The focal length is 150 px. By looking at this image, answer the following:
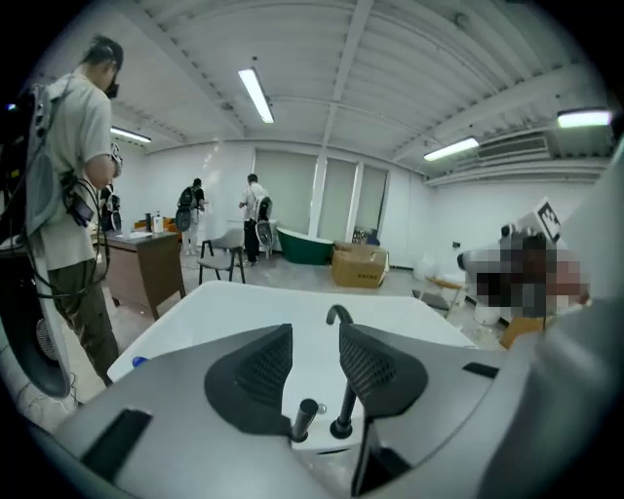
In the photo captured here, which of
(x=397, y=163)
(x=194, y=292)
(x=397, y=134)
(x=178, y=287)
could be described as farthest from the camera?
(x=397, y=163)

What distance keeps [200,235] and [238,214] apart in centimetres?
109.1

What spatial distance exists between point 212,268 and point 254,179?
1.777 metres

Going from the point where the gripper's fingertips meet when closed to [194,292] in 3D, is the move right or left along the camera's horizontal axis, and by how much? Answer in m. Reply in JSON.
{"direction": "left", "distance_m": 0.652}

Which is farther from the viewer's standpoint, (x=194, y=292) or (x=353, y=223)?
(x=353, y=223)

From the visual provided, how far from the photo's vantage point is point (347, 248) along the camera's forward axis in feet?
9.535

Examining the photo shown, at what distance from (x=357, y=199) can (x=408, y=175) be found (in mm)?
1615

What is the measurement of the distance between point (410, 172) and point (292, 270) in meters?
3.968

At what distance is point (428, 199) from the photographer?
135.13 inches

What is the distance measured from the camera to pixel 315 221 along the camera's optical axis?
3.530 metres

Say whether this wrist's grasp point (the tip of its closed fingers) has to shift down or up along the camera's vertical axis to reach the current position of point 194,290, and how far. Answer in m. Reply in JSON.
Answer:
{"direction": "down", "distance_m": 0.159}

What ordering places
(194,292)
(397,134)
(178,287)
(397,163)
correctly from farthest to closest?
1. (397,163)
2. (397,134)
3. (178,287)
4. (194,292)

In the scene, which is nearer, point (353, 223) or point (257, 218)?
point (257, 218)

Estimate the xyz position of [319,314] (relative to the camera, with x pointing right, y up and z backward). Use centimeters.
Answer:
(2.5, -31.2, -71.0)

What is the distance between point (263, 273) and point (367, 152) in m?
3.447

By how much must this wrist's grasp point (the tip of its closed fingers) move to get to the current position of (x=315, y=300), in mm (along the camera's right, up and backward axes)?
(-2, -221, -707)

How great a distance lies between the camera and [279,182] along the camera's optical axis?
3.339m

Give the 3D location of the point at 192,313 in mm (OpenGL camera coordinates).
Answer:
(-551, -276, -530)

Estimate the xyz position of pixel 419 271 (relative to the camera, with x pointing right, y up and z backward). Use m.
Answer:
(2.546, -0.459, -3.121)

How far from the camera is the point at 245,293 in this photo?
2.678 ft

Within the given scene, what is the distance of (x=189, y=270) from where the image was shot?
1.965 meters

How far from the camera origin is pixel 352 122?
2170 millimetres

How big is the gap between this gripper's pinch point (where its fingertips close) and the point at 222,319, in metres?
0.904

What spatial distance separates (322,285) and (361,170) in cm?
292.6

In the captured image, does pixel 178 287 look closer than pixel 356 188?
Yes

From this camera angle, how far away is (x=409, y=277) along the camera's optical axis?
10.614 feet

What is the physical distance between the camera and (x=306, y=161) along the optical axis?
3259 millimetres
